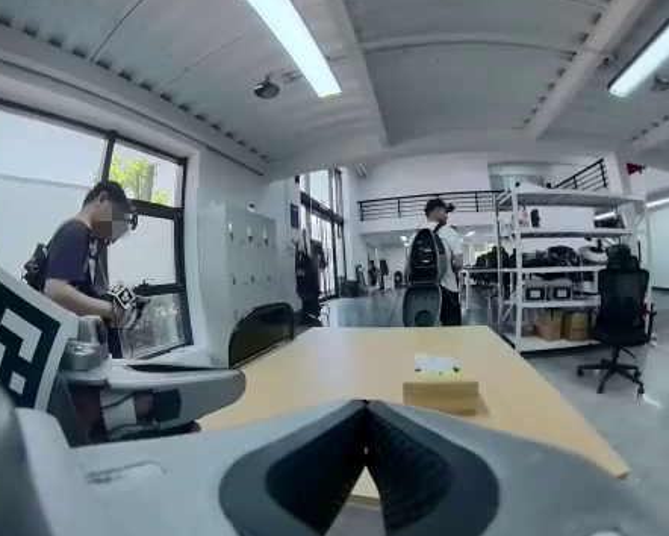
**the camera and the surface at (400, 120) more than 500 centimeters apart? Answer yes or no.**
no

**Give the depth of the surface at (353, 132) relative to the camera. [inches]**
The camera is 106.0 inches from the surface at (353, 132).

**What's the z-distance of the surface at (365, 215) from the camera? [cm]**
Close to 505.0 centimeters.

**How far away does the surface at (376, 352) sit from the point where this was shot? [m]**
Approximately 0.870 meters.

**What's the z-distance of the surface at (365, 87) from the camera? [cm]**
About 170.4 centimeters from the camera.

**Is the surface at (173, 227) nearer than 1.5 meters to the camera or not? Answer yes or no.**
no

